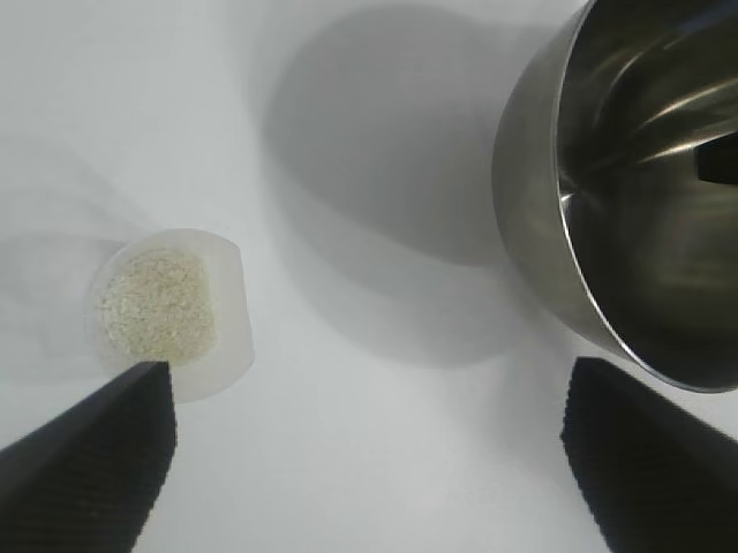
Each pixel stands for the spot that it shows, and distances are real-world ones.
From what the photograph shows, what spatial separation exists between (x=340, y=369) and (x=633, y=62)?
0.24 meters

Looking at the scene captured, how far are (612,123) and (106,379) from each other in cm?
32.6

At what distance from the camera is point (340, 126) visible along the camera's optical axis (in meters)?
0.36

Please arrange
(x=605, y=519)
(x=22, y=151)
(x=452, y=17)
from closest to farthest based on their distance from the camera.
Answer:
(x=605, y=519), (x=22, y=151), (x=452, y=17)

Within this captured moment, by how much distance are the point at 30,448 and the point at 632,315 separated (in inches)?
13.12

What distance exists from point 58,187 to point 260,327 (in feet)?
0.41

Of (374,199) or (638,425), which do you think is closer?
(638,425)

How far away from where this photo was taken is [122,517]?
100 millimetres

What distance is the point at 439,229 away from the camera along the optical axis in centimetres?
38.5

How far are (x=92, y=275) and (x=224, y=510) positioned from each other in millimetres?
141

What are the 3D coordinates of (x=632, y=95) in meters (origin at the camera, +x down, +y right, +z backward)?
(-0.099, 0.153, -0.358)

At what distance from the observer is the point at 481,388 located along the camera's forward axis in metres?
0.39

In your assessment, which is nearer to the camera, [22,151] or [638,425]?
[638,425]

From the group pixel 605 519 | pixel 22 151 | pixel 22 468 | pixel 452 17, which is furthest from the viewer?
pixel 452 17

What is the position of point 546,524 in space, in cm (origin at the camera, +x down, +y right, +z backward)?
(17.6, 11.3, -40.1)

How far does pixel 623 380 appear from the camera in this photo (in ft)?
0.35

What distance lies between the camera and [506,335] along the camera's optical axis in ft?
1.31

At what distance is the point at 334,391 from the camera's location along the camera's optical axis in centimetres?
34.8

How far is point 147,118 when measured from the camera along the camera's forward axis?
1.045ft

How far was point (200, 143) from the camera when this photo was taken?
1.078ft

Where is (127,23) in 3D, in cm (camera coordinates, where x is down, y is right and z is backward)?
(-12.6, -13.2, -31.8)

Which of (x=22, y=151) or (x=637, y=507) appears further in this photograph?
(x=22, y=151)

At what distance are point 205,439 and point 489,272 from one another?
0.668ft
